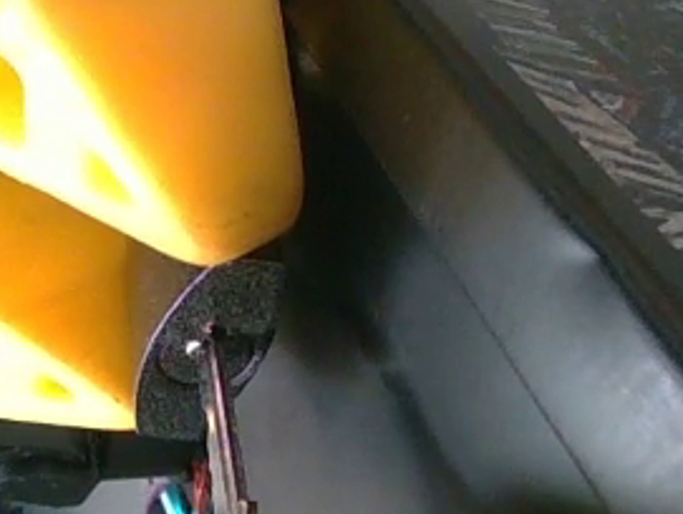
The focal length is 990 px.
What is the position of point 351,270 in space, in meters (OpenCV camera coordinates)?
(0.001, 0.001, 0.108)

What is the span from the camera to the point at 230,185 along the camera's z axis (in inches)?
3.78

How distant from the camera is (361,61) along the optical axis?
0.10 metres

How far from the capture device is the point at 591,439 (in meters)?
0.08

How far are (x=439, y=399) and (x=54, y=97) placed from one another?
0.153 ft

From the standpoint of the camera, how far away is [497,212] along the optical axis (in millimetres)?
86

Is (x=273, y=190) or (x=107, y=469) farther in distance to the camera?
(x=107, y=469)

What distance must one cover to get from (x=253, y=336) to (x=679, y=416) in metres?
0.05

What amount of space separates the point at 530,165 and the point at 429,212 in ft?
0.04

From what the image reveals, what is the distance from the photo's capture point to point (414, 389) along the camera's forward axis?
10.1 centimetres

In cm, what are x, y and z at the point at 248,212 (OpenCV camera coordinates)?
(-0.9, -0.4, 9.7)

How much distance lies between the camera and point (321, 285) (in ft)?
0.37

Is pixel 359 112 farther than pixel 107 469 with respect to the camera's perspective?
No

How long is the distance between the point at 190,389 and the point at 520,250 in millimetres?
45

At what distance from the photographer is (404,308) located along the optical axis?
0.329 ft

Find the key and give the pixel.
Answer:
(220, 442)

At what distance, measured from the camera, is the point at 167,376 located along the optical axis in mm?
109
